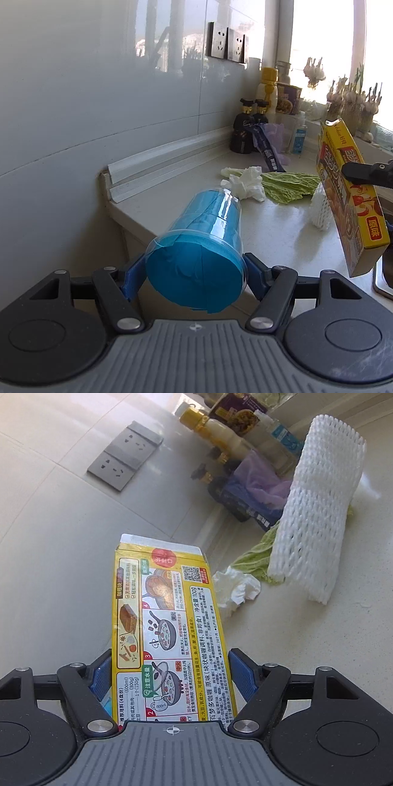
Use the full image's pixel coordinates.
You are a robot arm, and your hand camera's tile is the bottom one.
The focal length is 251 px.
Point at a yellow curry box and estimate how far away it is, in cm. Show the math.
Position in the image: (170, 627)
Opposite edges: (112, 630), (222, 630)
Apparent size = 222 - 112 = 110 px
Real size: about 5.6 cm
Depth = focal length * real size / apparent size = 251 * 5.6 / 110 = 12.8 cm
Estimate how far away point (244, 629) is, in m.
0.325
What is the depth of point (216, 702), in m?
0.109
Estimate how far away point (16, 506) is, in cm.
41.1
